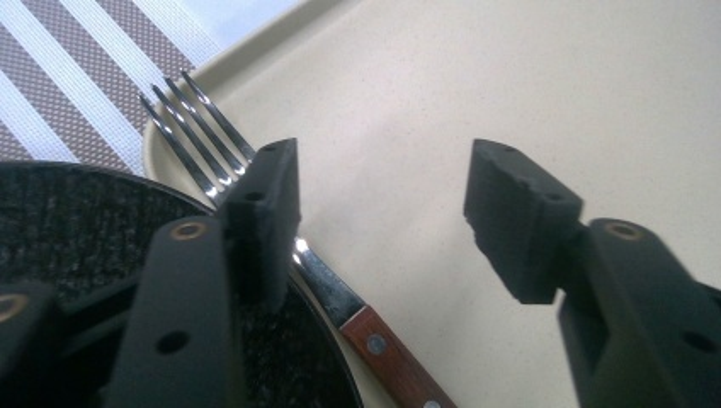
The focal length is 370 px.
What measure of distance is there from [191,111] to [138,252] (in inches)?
2.31

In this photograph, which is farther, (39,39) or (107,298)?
(39,39)

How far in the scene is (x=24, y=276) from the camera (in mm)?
112

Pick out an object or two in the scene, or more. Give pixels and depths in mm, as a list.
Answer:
- fork (340, 301): 125 mm

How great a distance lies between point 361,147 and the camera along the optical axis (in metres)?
0.15

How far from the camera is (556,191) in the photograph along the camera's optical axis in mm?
79

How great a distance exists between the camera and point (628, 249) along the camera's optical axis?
7.0 cm

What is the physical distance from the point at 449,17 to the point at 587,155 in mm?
88

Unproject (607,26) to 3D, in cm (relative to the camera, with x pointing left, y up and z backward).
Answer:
(-12.4, 8.8, -18.1)

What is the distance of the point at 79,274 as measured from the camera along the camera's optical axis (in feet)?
0.37

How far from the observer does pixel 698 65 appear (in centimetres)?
18.2

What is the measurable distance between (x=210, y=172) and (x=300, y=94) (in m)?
0.05

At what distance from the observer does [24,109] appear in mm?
141

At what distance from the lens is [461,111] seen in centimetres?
15.9

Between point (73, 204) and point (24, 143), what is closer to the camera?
point (73, 204)

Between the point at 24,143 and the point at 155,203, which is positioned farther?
the point at 24,143

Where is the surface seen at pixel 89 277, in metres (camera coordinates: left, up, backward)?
(0.084, -0.023, -0.114)

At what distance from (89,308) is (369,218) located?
0.09 meters
